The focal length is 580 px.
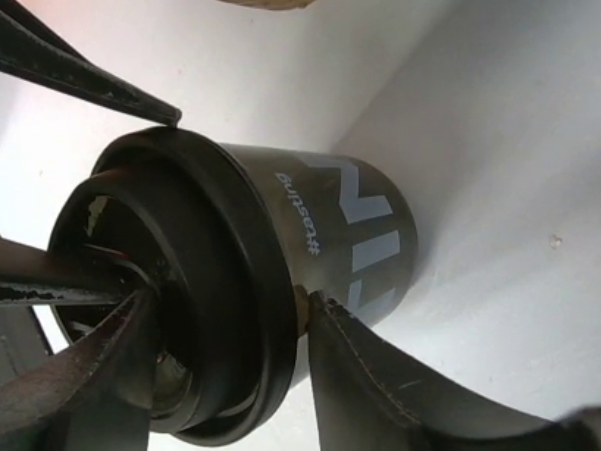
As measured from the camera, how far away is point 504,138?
0.621 ft

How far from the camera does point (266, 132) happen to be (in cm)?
25.0

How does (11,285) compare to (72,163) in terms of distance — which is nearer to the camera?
(11,285)

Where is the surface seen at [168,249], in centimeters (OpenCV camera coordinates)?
(-3.0, 0.5, 12.9)

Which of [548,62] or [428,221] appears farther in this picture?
[428,221]

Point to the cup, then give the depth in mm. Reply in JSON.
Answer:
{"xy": [350, 238], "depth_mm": 171}

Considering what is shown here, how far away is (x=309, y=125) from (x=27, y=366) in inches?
13.33

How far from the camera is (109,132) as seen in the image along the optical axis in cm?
32.4

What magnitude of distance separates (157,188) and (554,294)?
127 millimetres

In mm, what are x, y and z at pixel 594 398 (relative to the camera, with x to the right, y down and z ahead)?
(89, 53, 184)

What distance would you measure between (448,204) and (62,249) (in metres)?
0.128

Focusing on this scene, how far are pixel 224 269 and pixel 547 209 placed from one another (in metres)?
0.107

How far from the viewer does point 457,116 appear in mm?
198

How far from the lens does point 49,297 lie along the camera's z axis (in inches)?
5.41

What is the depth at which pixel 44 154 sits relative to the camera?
37.5 cm

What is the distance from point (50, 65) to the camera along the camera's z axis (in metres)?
0.122

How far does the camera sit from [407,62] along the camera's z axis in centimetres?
20.6

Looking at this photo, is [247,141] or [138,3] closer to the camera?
[247,141]
